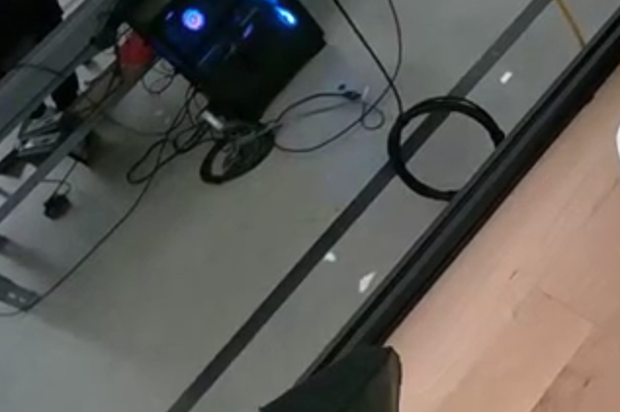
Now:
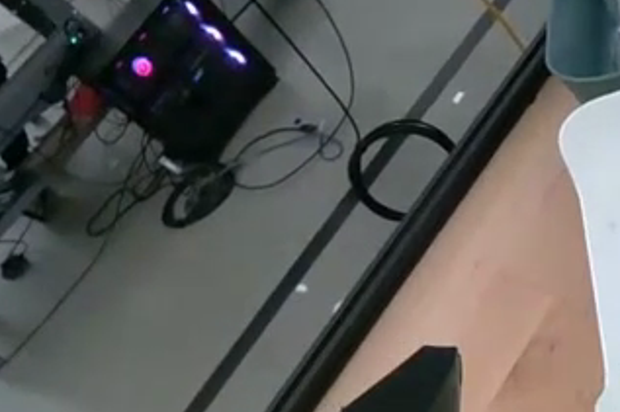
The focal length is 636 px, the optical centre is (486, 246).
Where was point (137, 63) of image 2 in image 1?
[188, 15]
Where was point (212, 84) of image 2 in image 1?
[259, 43]
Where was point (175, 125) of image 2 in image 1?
[220, 81]
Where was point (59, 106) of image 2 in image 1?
[110, 52]
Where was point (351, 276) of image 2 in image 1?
[381, 249]
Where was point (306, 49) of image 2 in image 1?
[355, 15]
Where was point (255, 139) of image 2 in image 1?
[298, 101]
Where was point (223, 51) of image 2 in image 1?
[274, 10]
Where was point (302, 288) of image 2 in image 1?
[330, 256]
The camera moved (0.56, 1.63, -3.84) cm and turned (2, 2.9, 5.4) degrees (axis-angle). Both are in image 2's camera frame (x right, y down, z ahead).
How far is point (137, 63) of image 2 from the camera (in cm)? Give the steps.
Same point in image 1: (188, 15)
Lens distortion: small
With the camera's turn undone = (188, 15) rotated by (-2, -2.9, -5.4) degrees = (132, 65)
Disparity in x = 132 - 137 = -5 px, too small to triangulate
Depth: about 209.0 cm
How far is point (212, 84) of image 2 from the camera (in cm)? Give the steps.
Same point in image 1: (259, 43)
Lens distortion: small
With the camera's turn undone = (259, 43) rotated by (-2, -2.9, -5.4) degrees = (207, 87)
Disparity in x = 207 - 212 = -5 px, too small to triangulate
Depth: about 226.8 cm
